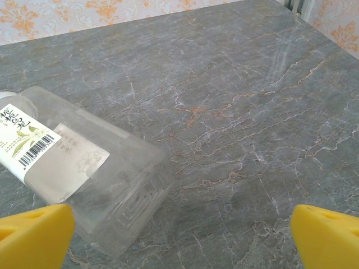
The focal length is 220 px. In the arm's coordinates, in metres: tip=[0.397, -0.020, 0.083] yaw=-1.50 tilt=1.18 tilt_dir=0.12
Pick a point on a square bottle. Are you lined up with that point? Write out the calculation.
Square bottle: pixel (79, 174)
Where the gripper would land, going straight down: (194, 253)
Error right in the image ≈ -0.065 m
Error up in the image ≈ 0.034 m
Image right, in the arm's axes = (cos(yaw), sin(yaw)) = (cos(-1.50), sin(-1.50)) = (0.071, -0.997)
Image up, in the arm's axes = (-sin(yaw), cos(yaw)) = (0.997, 0.071)
Move = error right * image right + error up * image up = -0.065 * (0.071, -0.997) + 0.034 * (0.997, 0.071) = (0.029, 0.067) m
New position = tip + move = (0.397, -0.020) + (0.029, 0.067) = (0.426, 0.047) m
Distance to move = sqrt(0.029^2 + 0.067^2) = 0.073 m
Lined up (within 0.02 m)? 0.073 >= 0.02, so no
